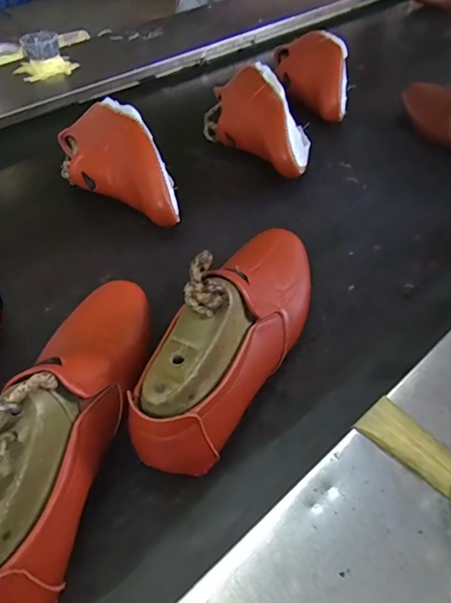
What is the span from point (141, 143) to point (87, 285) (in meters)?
0.18

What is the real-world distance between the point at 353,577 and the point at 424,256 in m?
0.34

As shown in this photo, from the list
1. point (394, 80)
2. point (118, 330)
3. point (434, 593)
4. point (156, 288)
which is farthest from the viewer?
point (394, 80)

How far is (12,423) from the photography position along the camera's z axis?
11.34 inches

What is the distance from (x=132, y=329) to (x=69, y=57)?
731 mm

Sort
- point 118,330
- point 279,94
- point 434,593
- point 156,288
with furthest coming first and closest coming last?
point 279,94 > point 156,288 > point 118,330 > point 434,593

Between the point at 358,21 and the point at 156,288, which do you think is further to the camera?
the point at 358,21

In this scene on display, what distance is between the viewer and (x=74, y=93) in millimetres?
814

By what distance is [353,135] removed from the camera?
0.70 metres

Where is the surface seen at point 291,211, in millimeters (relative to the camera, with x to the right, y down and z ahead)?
(81, -110, 581)

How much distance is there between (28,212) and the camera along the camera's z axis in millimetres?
589

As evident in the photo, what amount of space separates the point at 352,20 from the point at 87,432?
1304 mm

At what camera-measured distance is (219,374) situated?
1.114ft

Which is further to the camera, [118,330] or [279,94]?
[279,94]

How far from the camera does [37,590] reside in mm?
276

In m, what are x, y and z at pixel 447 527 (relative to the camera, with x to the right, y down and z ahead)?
(0.133, 0.136, 0.285)

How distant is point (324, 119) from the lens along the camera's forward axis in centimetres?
70.1

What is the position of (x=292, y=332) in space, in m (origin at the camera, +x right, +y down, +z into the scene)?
(0.058, 0.027, 0.411)

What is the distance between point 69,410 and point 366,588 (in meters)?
0.21

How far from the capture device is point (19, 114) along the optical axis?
76.7cm

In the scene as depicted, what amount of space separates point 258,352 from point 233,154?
0.39 metres

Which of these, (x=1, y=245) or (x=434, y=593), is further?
(x=1, y=245)

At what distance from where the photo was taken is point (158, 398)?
307 millimetres
